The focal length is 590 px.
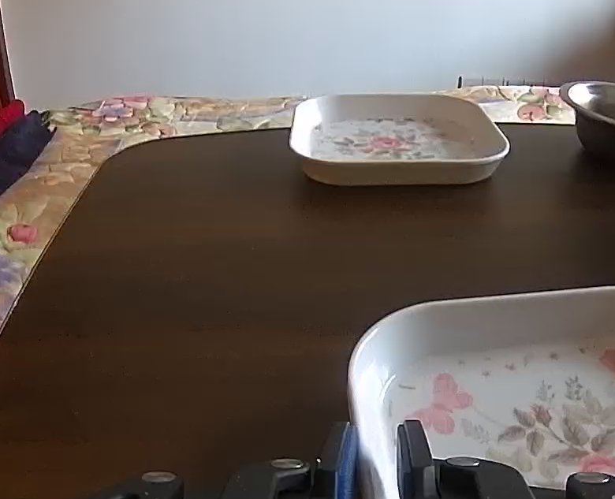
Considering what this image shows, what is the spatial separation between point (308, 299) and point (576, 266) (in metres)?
0.140

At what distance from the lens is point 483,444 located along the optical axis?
0.167m

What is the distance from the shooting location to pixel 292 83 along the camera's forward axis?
81.35 inches

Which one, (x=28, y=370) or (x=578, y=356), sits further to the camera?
(x=28, y=370)

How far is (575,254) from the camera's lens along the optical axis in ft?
0.965

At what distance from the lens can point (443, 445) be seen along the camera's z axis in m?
0.168

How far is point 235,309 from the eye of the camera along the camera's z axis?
27.1 centimetres

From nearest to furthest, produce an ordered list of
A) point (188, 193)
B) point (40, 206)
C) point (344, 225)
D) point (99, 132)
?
1. point (344, 225)
2. point (188, 193)
3. point (40, 206)
4. point (99, 132)

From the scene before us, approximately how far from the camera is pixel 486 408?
0.585 ft

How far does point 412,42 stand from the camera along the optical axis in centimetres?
199.6

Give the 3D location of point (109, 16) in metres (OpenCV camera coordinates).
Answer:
(-0.719, -0.830, 1.903)

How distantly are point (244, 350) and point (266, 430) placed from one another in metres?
0.045

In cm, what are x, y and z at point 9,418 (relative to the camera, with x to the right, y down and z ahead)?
(-12.6, 6.6, 21.7)

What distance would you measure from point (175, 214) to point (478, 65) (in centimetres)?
193.7

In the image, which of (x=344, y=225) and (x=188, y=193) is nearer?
(x=344, y=225)

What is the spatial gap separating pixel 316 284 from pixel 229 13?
6.116 feet

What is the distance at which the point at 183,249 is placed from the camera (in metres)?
0.320

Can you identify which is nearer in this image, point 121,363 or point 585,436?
point 585,436

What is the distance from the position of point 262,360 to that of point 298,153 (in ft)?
0.549

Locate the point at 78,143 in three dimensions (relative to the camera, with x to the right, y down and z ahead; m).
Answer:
(-0.458, -0.216, 1.102)

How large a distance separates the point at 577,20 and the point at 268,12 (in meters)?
1.130

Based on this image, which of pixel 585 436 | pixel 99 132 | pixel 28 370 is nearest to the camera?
pixel 585 436

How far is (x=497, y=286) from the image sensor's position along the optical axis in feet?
0.893
